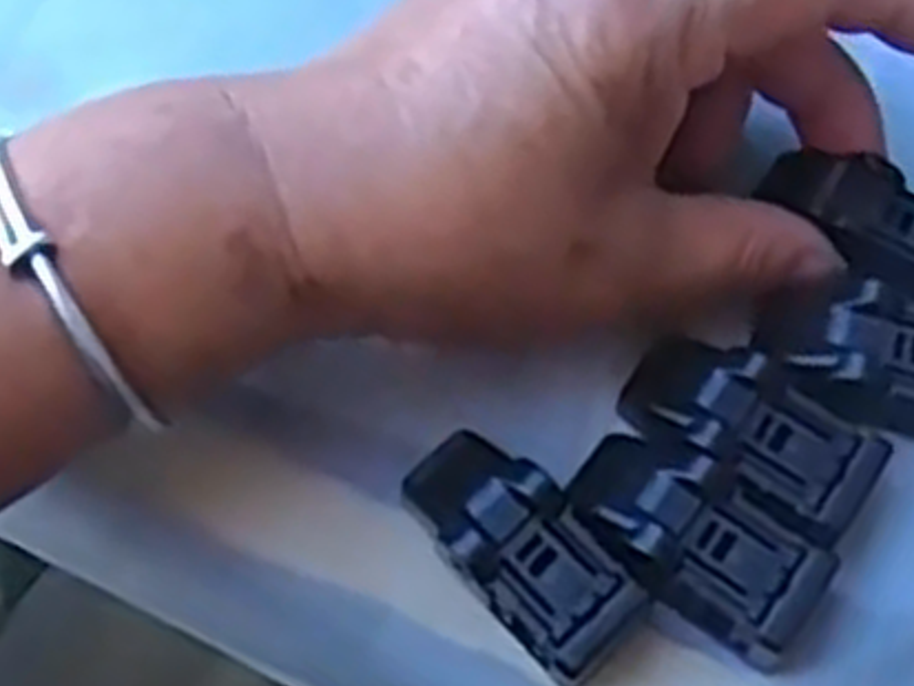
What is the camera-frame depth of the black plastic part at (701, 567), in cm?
30.1
